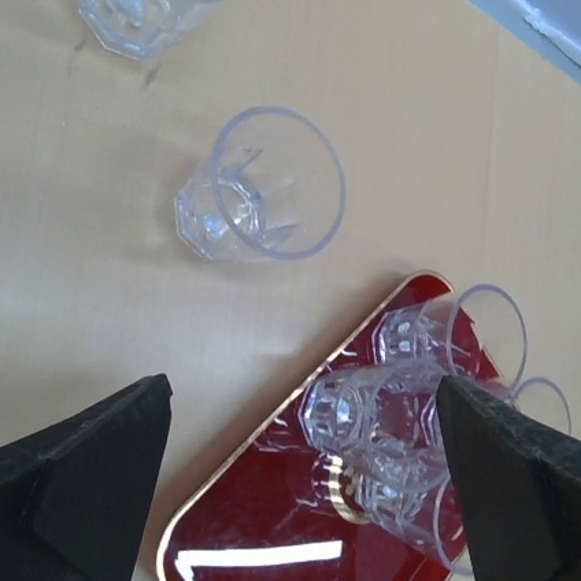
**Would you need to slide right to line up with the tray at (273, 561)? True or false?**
false

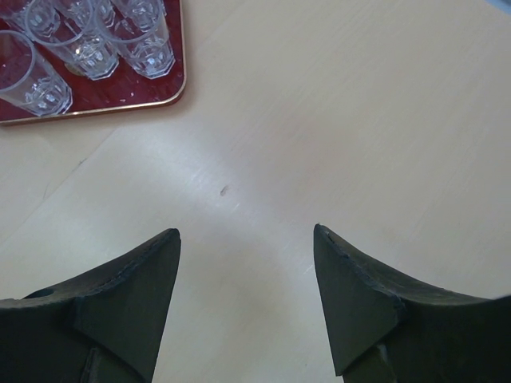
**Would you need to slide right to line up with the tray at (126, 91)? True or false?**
false

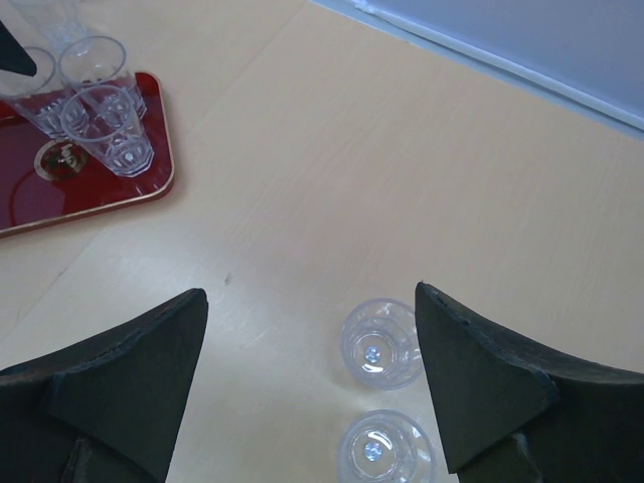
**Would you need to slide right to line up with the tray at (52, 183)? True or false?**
false

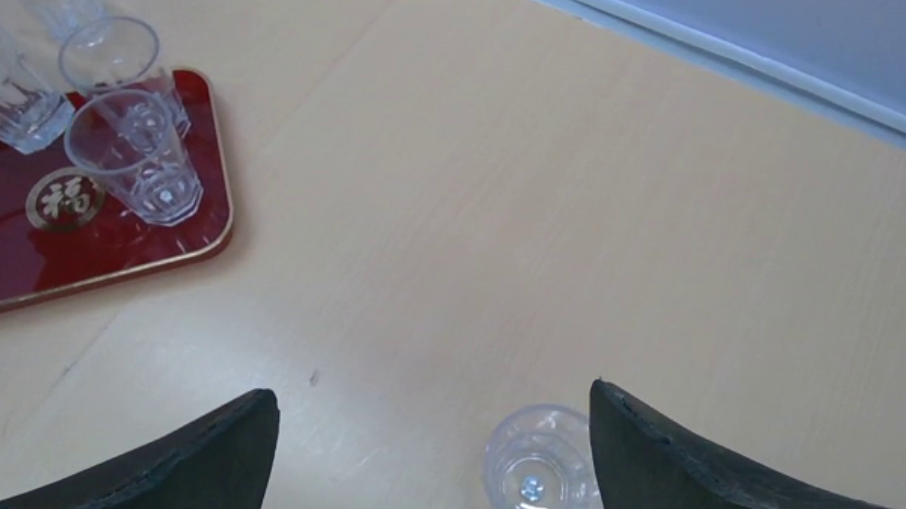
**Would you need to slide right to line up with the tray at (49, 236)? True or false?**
false

